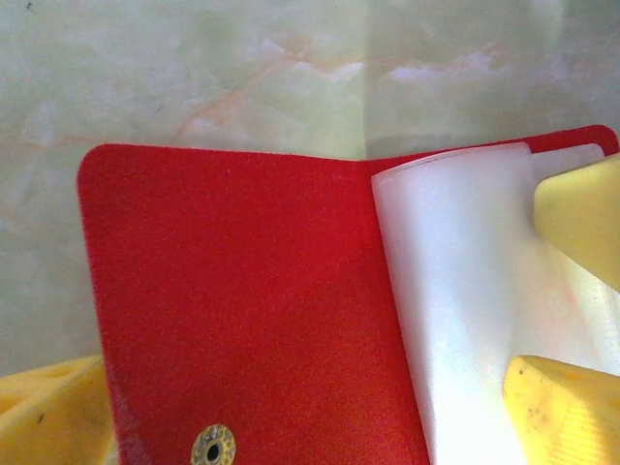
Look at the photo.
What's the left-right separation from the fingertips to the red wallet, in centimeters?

Best guess: 1.9 cm to the left.

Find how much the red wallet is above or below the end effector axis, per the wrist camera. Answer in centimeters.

Should be 1.0 cm up.

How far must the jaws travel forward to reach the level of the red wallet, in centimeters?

Approx. 1.1 cm.

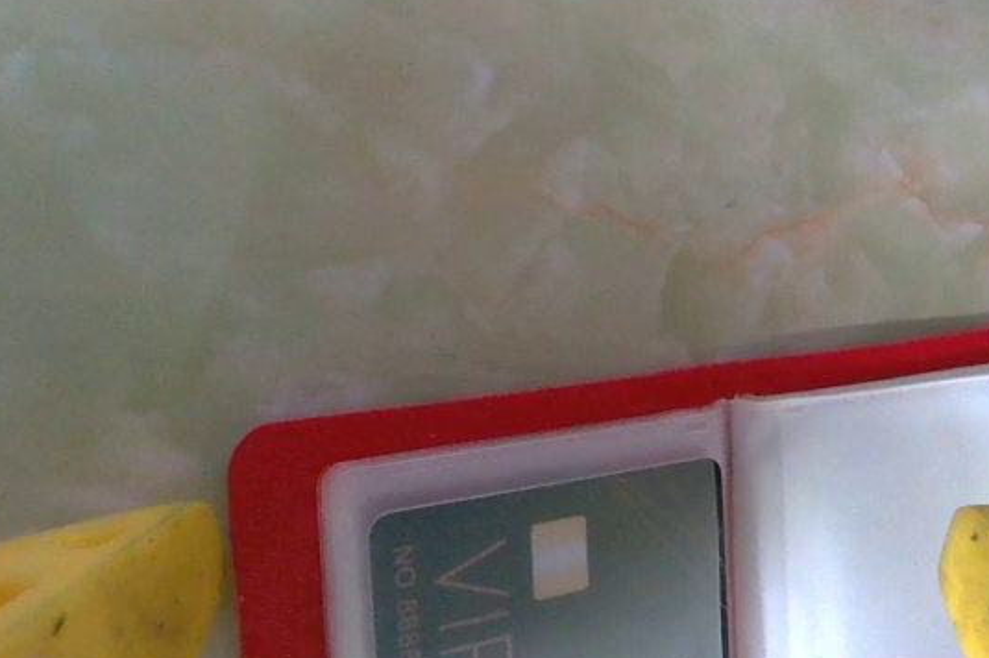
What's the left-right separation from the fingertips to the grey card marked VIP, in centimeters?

Best guess: 0.4 cm to the left.

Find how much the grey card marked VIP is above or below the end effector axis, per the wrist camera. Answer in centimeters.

Should be 2.5 cm down.

